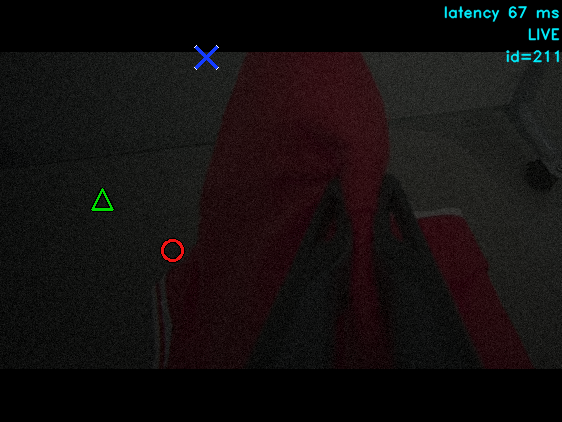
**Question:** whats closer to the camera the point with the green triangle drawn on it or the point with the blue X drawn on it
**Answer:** point with the green triangle drawn on it

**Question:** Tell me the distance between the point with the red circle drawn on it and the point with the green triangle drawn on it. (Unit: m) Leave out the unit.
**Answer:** 0.074

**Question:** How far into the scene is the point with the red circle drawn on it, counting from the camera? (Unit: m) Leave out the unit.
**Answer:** 0.301

